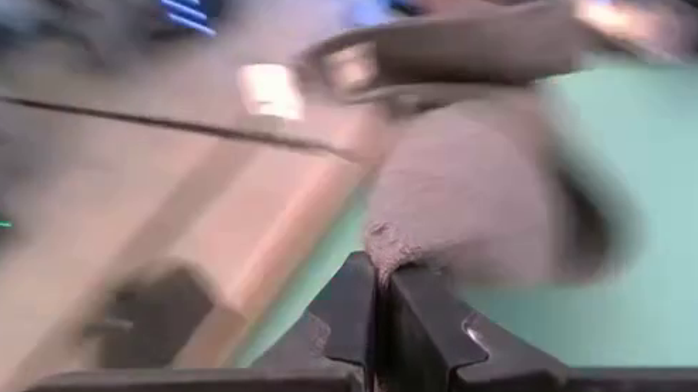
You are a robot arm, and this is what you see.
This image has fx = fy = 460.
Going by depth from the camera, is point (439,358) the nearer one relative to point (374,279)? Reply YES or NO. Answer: YES
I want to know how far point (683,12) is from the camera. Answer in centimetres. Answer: Somewhere near 60.0cm.
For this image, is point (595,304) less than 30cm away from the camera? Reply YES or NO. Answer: NO
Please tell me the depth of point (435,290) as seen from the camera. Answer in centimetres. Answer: The camera is 8.4cm from point (435,290).
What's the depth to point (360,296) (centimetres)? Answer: Somewhere near 8.1cm.
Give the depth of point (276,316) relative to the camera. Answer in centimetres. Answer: Depth: 49.4cm.
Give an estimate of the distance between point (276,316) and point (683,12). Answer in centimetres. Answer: 63.8cm or so.
